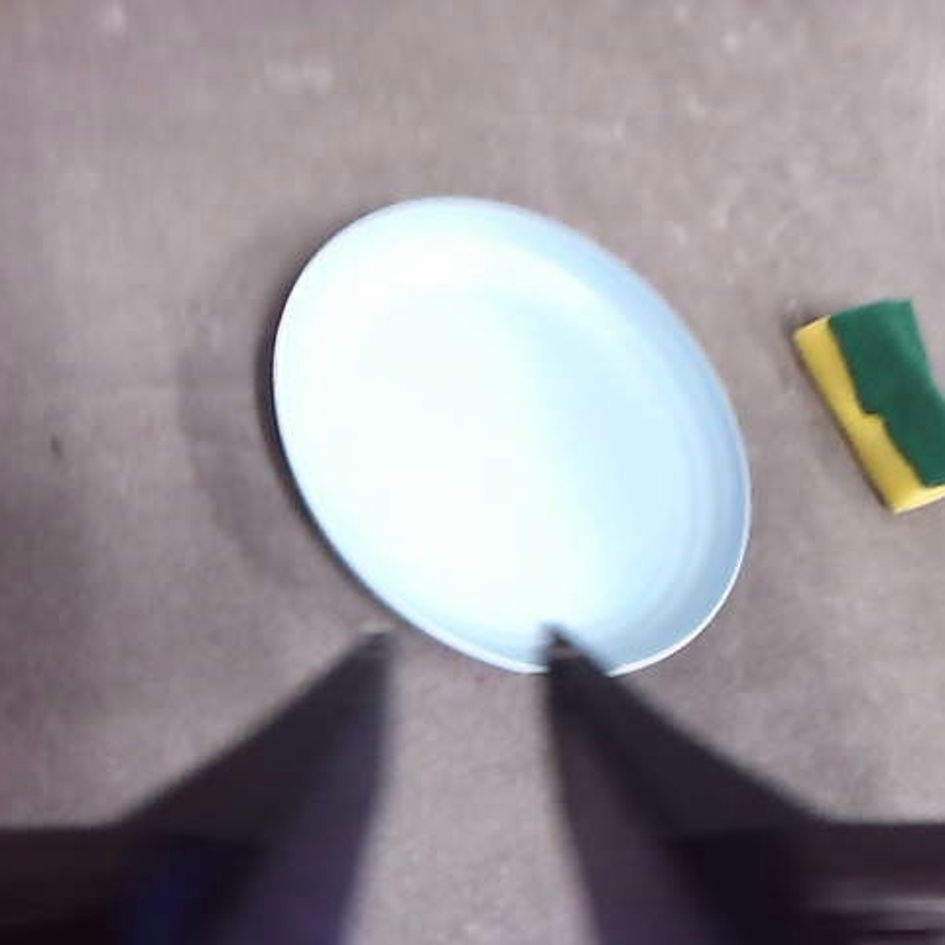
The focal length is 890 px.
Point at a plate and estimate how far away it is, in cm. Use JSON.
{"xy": [512, 441], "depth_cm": 35.9}
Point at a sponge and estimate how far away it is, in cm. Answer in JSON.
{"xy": [918, 447], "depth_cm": 42.2}
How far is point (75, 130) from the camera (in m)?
0.336
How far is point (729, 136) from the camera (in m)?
0.531
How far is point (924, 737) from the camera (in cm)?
39.5
